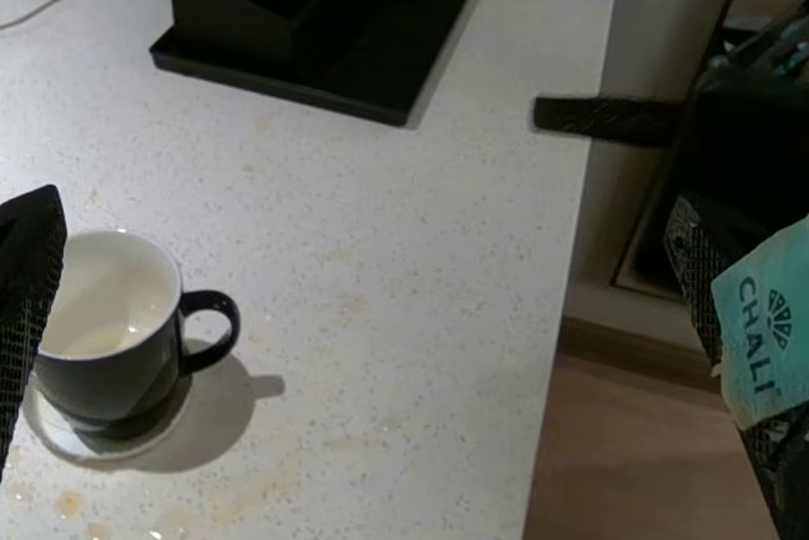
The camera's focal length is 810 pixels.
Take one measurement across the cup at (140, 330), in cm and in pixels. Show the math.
True size ≈ 11.1 cm
Opposite edges: (113, 436), (163, 247)
Size in the image = sqrt((163 - 113)^2 + (436 - 247)^2) = 196 px
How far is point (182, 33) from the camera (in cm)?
71.2
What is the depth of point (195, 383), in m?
0.497
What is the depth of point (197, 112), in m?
0.683
